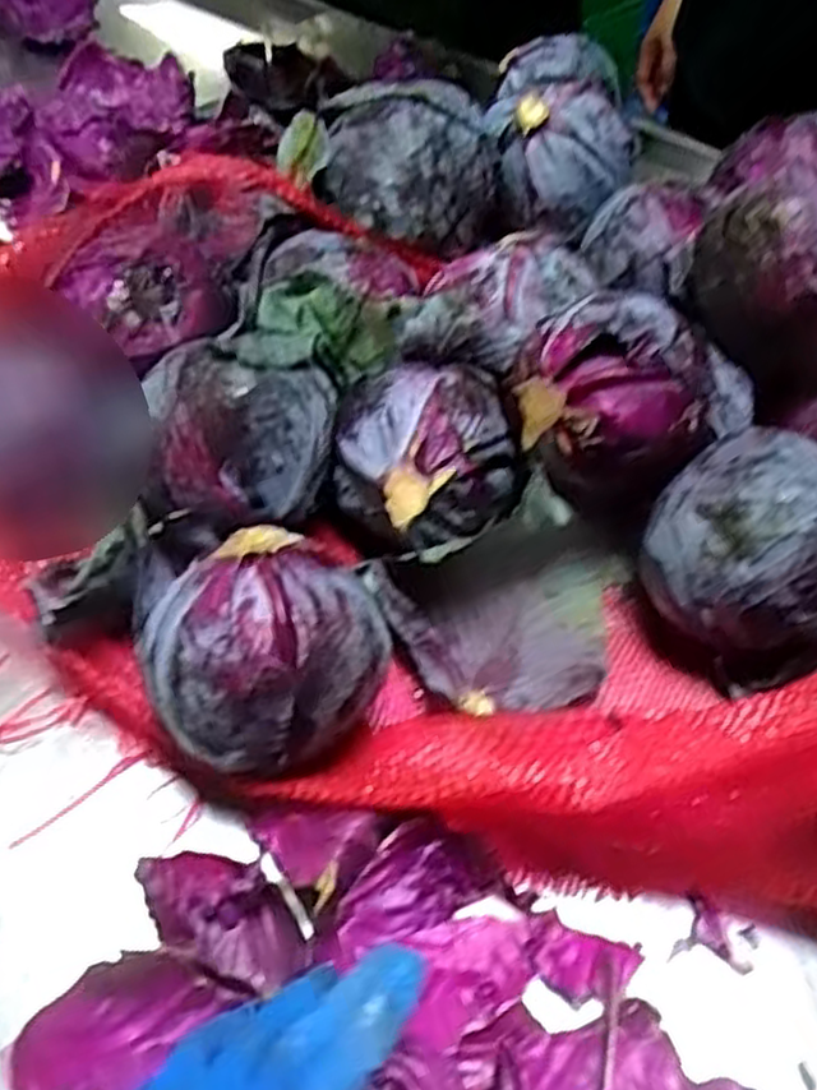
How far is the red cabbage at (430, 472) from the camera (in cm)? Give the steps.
Endpoints: (332, 470), (527, 469)
True size ≈ 12.9 cm
Apparent size = sqrt((527 - 332)^2 + (470 - 469)^2) = 195 px
Focal length ≈ 930 px
Distance from the camera = focal length * true size / apparent size = 930 * 12.9 / 195 = 61.5 cm
